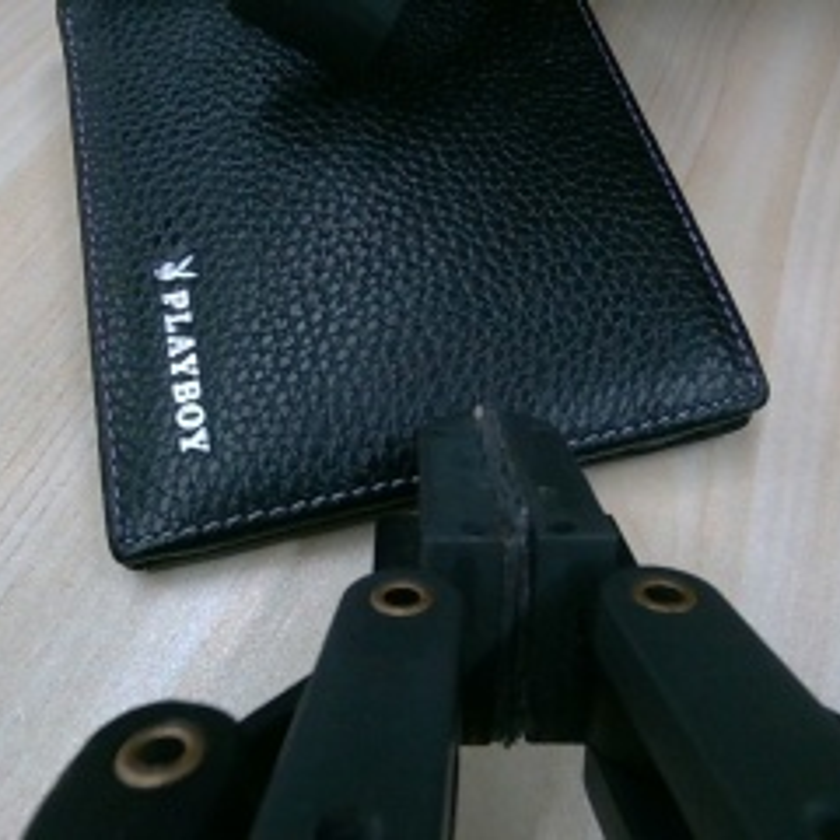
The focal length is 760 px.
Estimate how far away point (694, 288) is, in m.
0.122
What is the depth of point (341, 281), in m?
0.120
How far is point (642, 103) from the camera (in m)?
0.162
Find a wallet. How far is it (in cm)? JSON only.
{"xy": [393, 250], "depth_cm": 12.3}
